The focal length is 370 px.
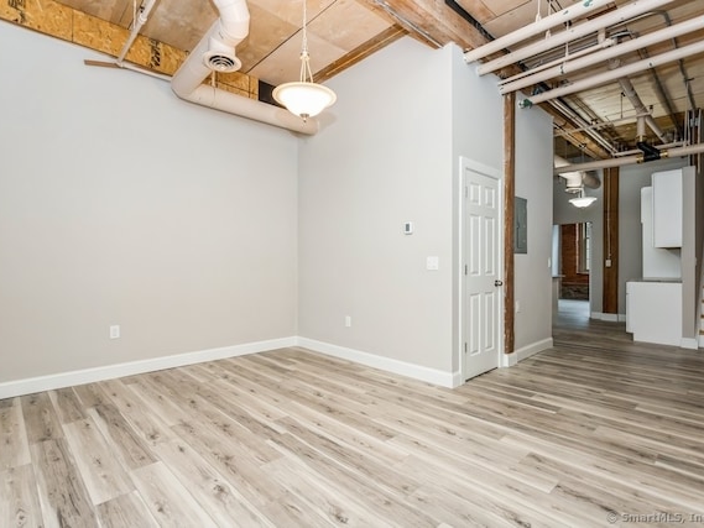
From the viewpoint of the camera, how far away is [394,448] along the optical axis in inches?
94.8

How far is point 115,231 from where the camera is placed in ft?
12.8

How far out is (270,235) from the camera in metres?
5.14

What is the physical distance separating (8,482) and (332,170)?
4.01 m

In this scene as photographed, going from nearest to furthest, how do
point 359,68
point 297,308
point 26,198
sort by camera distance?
point 26,198 → point 359,68 → point 297,308

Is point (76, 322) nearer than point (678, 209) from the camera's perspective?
Yes

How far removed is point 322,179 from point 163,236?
204 cm

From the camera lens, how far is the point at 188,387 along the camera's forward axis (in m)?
3.57

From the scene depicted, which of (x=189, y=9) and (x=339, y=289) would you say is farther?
(x=339, y=289)

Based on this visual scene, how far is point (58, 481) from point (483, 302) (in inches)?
144

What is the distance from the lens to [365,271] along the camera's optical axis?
4.41 meters

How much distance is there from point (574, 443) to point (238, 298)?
3.83 metres

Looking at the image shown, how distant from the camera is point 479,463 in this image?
2226 millimetres

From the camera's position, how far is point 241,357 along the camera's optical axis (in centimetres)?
467

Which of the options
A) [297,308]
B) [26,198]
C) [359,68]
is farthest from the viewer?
[297,308]

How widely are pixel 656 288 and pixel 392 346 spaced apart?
4.32m

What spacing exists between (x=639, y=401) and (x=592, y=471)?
1530 millimetres

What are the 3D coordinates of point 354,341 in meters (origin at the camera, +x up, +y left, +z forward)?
(-0.94, -0.03, 4.52)

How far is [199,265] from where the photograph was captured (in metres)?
4.48

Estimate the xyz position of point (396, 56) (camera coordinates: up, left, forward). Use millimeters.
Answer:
(2247, -484, 4046)

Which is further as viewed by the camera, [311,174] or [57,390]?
[311,174]

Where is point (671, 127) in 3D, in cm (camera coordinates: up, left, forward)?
(241, -566, 654)

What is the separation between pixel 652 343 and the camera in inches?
215
